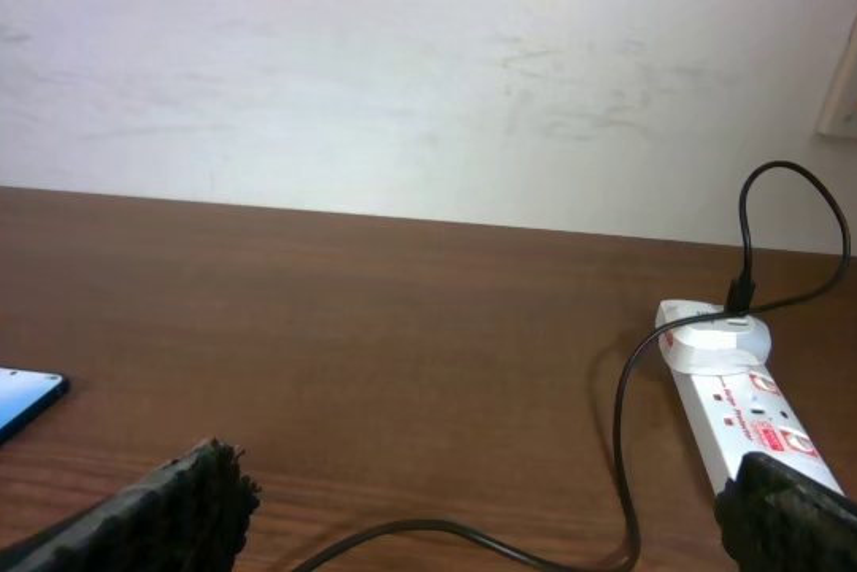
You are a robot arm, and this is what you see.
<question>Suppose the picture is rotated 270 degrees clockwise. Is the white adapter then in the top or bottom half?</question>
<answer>top</answer>
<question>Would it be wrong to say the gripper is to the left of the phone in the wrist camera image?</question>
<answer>yes</answer>
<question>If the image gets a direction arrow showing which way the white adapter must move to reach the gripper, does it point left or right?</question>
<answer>left</answer>
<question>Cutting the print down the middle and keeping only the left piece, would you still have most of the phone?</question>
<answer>yes</answer>
